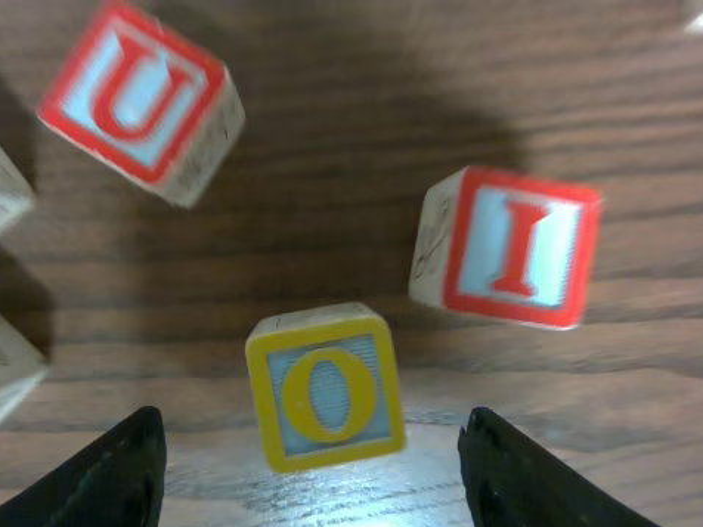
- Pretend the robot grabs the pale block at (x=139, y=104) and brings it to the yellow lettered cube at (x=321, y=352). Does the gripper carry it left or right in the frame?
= right
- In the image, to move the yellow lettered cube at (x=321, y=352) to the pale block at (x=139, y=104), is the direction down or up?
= up
